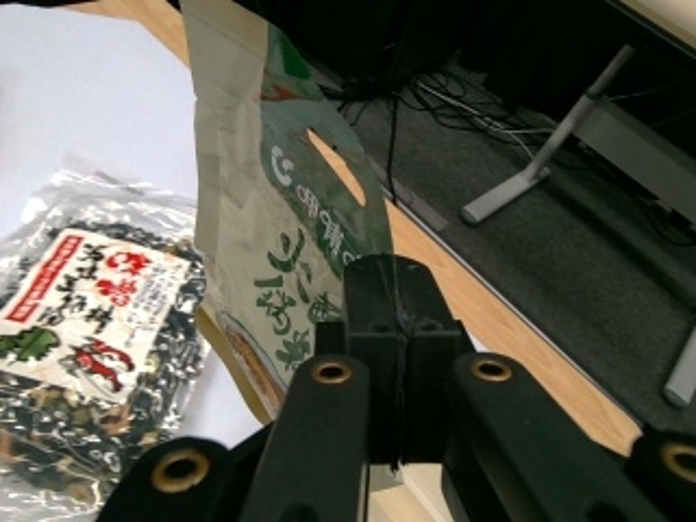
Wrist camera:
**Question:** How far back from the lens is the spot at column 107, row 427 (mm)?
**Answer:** around 285 millimeters

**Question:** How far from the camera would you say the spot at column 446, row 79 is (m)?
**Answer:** around 2.057 meters

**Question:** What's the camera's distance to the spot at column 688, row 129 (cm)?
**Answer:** around 160.6 centimeters

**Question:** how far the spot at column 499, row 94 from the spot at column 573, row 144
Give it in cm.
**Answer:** around 38.9 centimeters

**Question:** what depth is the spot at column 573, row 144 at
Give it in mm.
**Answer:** around 1933 millimeters

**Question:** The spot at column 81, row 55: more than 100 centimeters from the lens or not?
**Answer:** no

